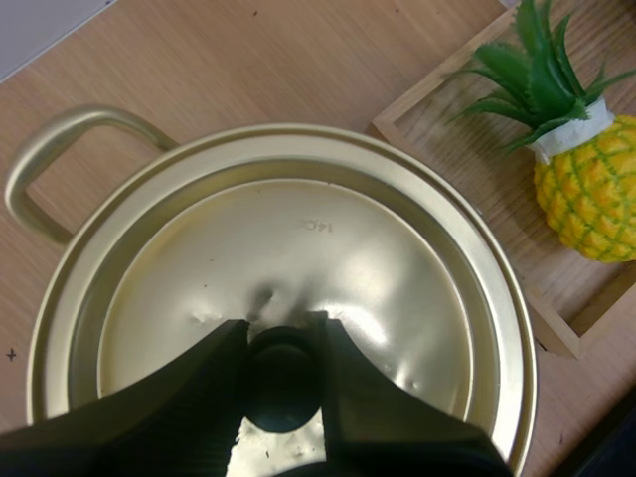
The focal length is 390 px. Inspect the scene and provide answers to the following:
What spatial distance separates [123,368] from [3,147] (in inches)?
6.01

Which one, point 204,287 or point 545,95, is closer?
point 204,287

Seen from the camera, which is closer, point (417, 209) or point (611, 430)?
point (417, 209)

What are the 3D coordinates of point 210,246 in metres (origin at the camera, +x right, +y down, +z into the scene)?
(-0.042, 0.003, 0.142)

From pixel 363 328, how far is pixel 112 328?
0.090 m

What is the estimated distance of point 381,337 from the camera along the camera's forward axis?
0.457 feet

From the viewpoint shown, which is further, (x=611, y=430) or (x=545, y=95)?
(x=611, y=430)

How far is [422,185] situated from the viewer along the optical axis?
0.143 metres

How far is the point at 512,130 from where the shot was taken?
0.220m

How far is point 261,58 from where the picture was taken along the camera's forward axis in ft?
0.722

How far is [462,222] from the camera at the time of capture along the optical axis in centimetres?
14.3

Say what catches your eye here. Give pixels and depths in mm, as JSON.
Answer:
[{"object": "lid", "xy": [328, 249], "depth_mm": 143}]

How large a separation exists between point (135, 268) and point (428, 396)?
0.115m

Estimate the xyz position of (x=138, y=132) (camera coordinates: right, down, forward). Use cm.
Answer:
(-6.4, -3.6, 13.1)

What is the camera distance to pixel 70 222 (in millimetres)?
203

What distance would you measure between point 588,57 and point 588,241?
125 mm

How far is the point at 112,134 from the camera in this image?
0.686ft

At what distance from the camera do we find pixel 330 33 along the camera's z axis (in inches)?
8.84
